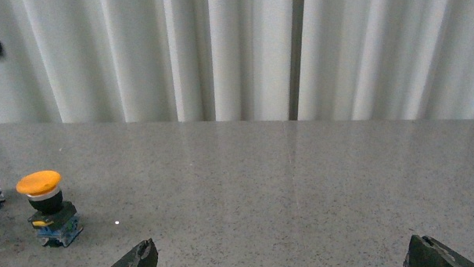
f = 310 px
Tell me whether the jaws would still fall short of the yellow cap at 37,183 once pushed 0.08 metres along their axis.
yes

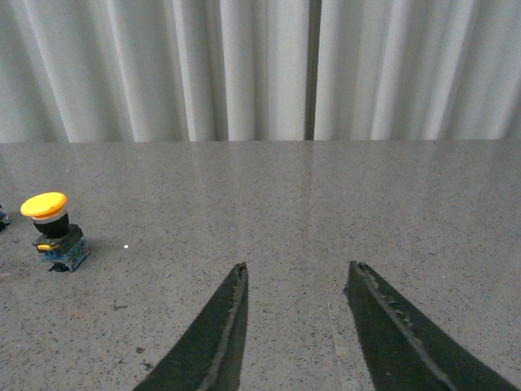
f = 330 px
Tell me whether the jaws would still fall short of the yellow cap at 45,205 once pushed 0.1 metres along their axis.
yes

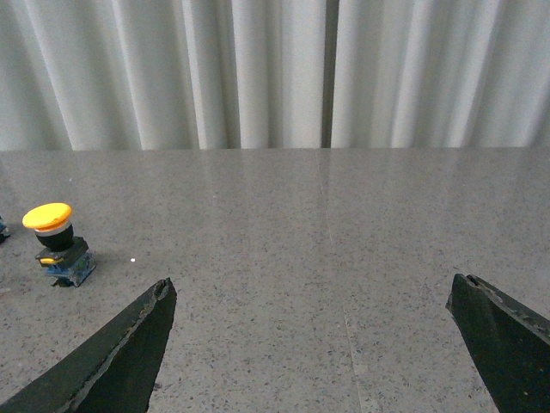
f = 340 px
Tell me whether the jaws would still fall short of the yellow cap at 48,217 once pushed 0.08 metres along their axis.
yes

